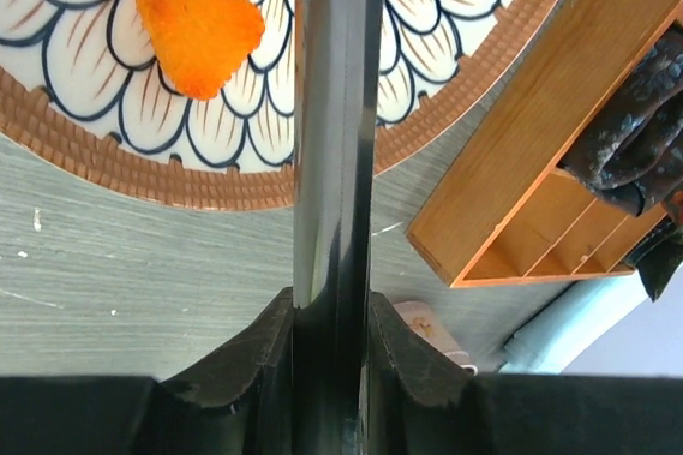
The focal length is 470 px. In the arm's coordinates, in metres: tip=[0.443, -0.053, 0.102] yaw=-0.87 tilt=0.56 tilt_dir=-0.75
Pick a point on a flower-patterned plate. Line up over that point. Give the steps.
Flower-patterned plate: pixel (53, 60)
Where the gripper would land: (269, 217)
Offset right in the image ≈ -0.047 m
Offset up in the image ≈ 0.064 m
Image right, in the arm's axes = (cos(yaw), sin(yaw)) = (cos(-0.87), sin(-0.87)) = (0.645, -0.764)
Image up, in the arm's axes = (-sin(yaw), cos(yaw)) = (0.764, 0.645)
Move = offset right × image right + offset up × image up = -0.047 × (0.645, -0.764) + 0.064 × (0.764, 0.645) = (0.019, 0.077) m
Goal = tip + move = (0.443, -0.053) + (0.019, 0.077) = (0.462, 0.024) m
Length of the move = √(0.019² + 0.077²) = 0.079 m
Lined up already (within 0.02 m)? 0.079 ≥ 0.02, so no
